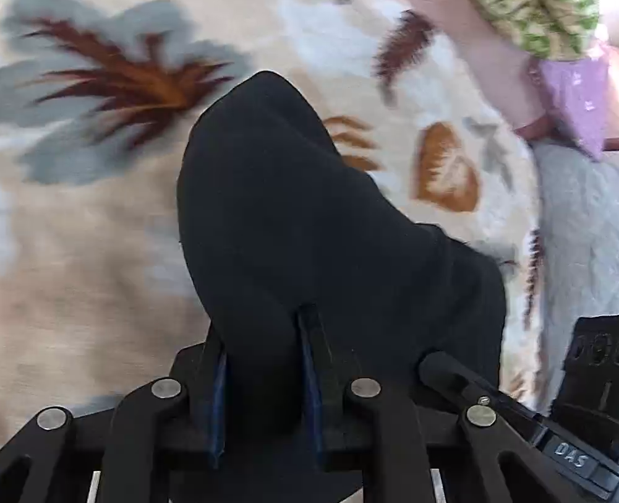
(1) Please report the distance between the lens and point (202, 0). Use millimetres.
Solution: around 204 mm
(2) the camera and point (325, 38) less than 570 mm apart? Yes or no?
Solution: yes
(3) What's the range from the camera to point (64, 216)? Use millimetres.
Solution: around 134 mm
(4) In the actual world, point (202, 0) is how far from point (325, 38)? Use millimetres.
Solution: around 117 mm
(5) Point (266, 42) or point (159, 440), which one's closer?
Solution: point (159, 440)
(6) depth of point (273, 395)
Use millimetres.
Solution: around 102 mm
(7) Is point (376, 19) less than 280 mm out from the lens? Yes or no?
Solution: no
